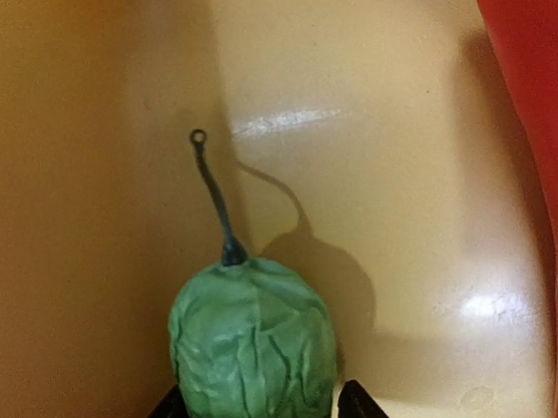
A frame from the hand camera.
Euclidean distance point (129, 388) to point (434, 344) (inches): 3
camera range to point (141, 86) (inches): 3
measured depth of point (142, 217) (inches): 3
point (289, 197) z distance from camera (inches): 3
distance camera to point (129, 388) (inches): 3
